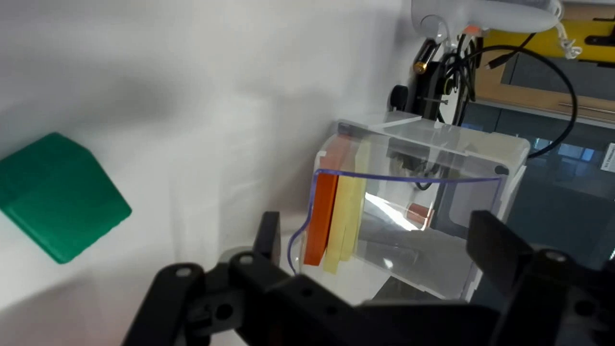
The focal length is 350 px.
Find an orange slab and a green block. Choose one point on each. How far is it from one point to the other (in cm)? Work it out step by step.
Orange slab: at (323, 216), depth ~ 23.5 cm
Green block: at (63, 202), depth ~ 12.1 cm
Difference across the image ~ 9.5 cm
Depth difference = 23.5 - 12.1 = 11.4 cm
Distance = sqrt(difference across the image**2 + depth difference**2) = sqrt(9.5**2 + 11.4**2) = 14.8 cm
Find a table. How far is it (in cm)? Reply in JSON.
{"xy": [202, 95], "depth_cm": 18.4}
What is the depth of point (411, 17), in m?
0.35
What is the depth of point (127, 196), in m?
0.17
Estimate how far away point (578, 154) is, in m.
2.94
